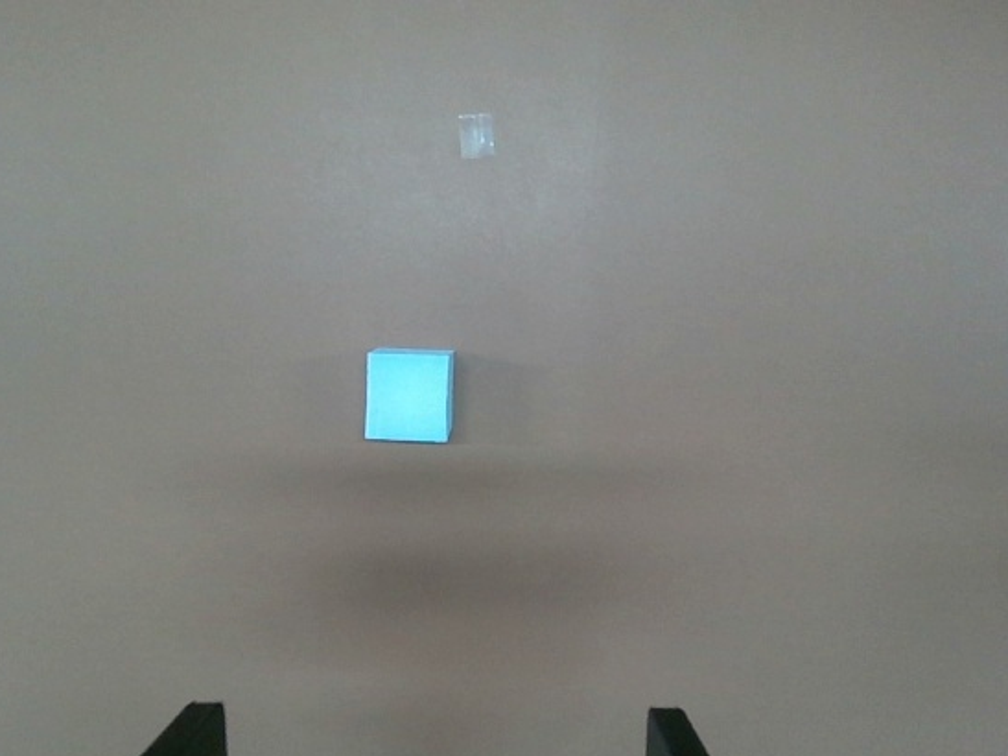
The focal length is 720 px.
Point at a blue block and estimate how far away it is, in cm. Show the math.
Pixel: (411, 382)
Edge pixels: (409, 349), (409, 441)
Apparent span = 441 - 349 = 92 px
Real span: about 6.5 cm
Distance from the camera = focal length * real span / apparent span = 720 * 6.5 / 92 = 50.9 cm
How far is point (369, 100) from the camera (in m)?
0.52
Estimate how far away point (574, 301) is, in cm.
55.1
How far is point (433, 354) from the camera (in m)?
0.50
